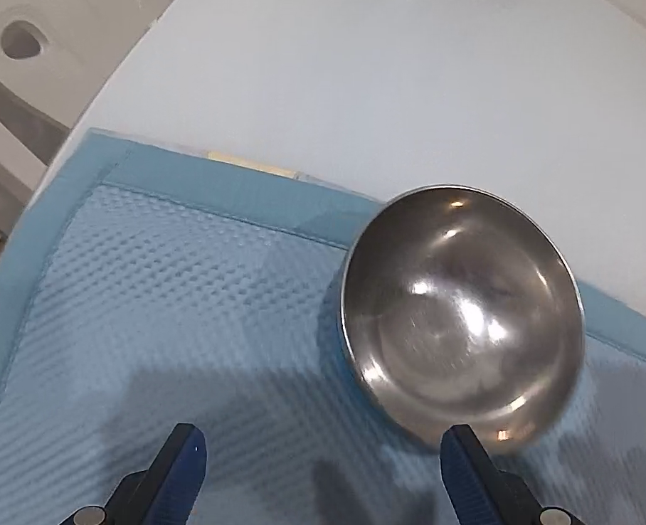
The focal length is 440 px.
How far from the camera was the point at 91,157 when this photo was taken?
0.224 meters

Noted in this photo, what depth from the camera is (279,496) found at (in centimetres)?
17.4

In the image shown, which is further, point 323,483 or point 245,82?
point 245,82

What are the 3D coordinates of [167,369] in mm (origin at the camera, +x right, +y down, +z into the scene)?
(-72, 48, 188)

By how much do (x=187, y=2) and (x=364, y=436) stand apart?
35.0 cm

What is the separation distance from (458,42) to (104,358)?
1.191 ft

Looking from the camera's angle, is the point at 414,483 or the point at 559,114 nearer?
the point at 414,483

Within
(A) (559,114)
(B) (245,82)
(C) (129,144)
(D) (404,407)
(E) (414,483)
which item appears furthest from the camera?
(A) (559,114)

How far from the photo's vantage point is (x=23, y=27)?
0.233 metres

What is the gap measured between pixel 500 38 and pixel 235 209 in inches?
12.69

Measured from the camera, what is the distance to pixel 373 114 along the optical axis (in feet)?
0.910

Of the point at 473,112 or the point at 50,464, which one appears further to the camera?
the point at 473,112

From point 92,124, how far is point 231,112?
9.1 centimetres

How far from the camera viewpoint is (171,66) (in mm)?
270

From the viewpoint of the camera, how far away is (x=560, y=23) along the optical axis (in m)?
0.416

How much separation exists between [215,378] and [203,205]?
90 mm

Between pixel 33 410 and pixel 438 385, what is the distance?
189 mm

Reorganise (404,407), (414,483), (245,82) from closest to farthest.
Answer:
(404,407), (414,483), (245,82)

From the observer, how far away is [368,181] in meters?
0.253

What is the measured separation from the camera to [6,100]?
9.37 inches

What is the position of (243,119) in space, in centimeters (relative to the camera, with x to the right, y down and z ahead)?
(-4.9, -9.0, 25.8)

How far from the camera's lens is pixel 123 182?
0.725ft

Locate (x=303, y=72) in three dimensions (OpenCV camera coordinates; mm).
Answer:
(-13, -134, 285)
